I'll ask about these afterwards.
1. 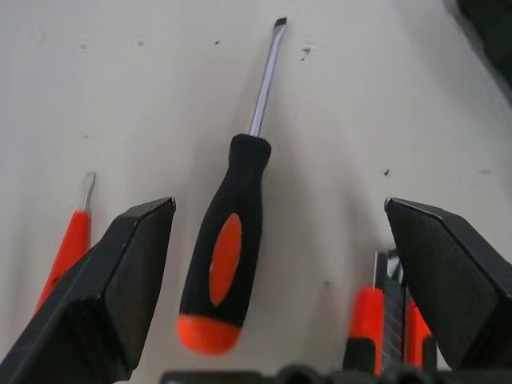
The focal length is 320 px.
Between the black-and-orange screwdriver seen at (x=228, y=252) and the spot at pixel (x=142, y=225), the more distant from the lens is the black-and-orange screwdriver seen at (x=228, y=252).
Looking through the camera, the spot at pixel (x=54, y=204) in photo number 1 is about 12.7 centimeters away.
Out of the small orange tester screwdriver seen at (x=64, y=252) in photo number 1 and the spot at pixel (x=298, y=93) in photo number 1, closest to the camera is the small orange tester screwdriver seen at (x=64, y=252) in photo number 1.
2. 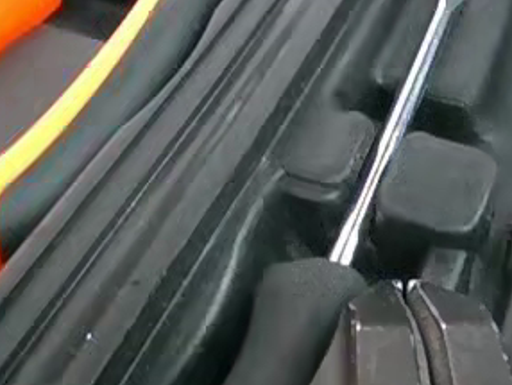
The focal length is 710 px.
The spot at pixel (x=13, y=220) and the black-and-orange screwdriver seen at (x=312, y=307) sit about 4.4 centimeters from each other.
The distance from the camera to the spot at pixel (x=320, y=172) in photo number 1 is 14.0 centimeters.
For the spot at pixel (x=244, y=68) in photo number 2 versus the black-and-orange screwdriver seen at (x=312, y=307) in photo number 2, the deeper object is the spot at pixel (x=244, y=68) in photo number 2.
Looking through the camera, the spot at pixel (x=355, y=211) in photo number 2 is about 11.1 centimeters away.
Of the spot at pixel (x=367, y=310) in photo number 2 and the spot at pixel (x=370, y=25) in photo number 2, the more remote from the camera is the spot at pixel (x=370, y=25) in photo number 2.
